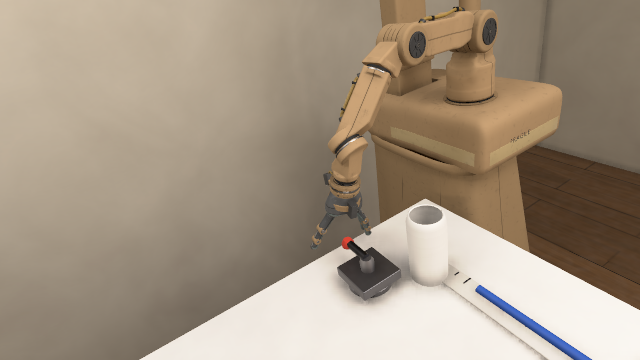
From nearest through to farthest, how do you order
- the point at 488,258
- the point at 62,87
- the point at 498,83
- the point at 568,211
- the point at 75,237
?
the point at 488,258
the point at 498,83
the point at 62,87
the point at 75,237
the point at 568,211

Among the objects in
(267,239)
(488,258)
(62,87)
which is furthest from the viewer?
(267,239)

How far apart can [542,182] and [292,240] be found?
1.505 meters

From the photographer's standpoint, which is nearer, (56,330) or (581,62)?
(56,330)

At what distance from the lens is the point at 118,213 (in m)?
1.288

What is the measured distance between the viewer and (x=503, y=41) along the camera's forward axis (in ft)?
6.587

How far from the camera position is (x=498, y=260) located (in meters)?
0.713

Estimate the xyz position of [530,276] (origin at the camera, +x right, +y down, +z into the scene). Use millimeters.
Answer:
(384, 176, 667)

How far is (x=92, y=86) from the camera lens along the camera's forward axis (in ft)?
3.676

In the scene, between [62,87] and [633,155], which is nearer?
[62,87]

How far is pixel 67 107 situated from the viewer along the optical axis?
3.630 feet

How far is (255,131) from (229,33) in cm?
36.7

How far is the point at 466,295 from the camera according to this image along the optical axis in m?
0.651

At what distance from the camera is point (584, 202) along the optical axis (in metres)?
1.915

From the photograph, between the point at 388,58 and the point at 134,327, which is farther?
the point at 134,327

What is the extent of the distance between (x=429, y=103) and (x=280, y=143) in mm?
762

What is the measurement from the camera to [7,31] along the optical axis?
98.1cm

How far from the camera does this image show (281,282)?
30.46 inches

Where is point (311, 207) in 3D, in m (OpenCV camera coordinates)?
(-0.040, 0.130, 1.723)

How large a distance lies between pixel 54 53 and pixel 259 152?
72.1 centimetres

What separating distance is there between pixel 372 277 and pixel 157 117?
944mm

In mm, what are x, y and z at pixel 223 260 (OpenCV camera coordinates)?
(-416, 347, 1576)

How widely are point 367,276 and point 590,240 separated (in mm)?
1528
